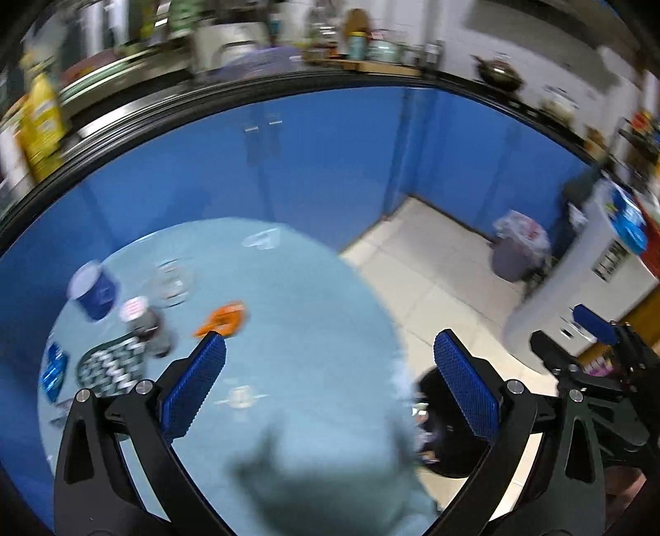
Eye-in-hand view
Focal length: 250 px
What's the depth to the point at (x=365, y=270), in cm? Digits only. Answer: 113.1
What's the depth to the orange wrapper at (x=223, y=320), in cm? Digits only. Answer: 26.7
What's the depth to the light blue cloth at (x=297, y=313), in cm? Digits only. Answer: 28.9
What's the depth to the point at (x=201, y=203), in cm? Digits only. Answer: 47.6
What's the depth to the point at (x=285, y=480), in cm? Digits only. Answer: 16.5
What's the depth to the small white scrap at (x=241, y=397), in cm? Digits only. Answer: 21.8
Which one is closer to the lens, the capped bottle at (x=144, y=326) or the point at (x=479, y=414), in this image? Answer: point at (x=479, y=414)
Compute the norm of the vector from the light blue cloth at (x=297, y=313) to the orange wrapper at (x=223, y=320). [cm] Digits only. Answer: 8.7
